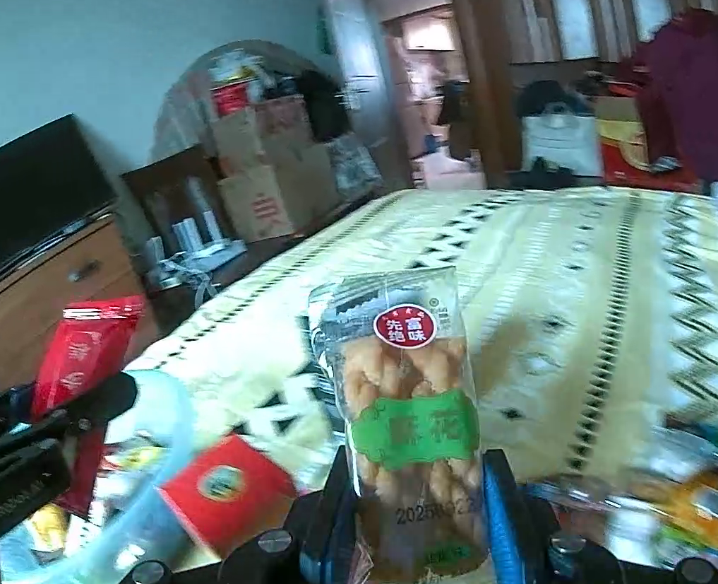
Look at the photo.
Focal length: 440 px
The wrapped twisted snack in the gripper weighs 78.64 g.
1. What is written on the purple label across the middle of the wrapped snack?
The label is green, with Chinese characters.
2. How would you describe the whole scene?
This is a lived-in bedroom with a large bed under a cream cover with dark geometric patterns, and various packaged items lie on it near the camera. A black gripper holds a wrapped snack in front, while another gripper at the left holds a red packet over a pale blue container. In the background are a screen on a wooden cabinet, stacked cardboard boxes and an open doorway.
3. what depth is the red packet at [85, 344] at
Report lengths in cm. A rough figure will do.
About 20 cm.
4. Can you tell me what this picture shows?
A gripper holds a clear-wrapped twisted snack above a patterned bed in a cluttered bedroom.
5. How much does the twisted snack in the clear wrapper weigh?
78.64 g
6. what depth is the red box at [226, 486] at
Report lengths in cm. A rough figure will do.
About 26 cm.
